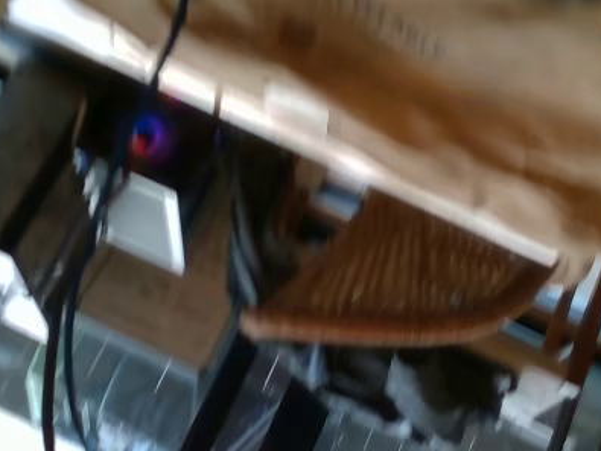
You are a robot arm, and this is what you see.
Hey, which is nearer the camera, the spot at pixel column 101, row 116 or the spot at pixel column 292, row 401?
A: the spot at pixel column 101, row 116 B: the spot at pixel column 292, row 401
A
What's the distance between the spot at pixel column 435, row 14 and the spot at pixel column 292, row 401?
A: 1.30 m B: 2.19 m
B
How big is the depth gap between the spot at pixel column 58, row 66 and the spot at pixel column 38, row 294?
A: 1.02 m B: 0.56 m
B
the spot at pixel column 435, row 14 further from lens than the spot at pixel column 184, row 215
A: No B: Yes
A
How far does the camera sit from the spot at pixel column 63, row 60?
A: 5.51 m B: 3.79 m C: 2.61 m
C
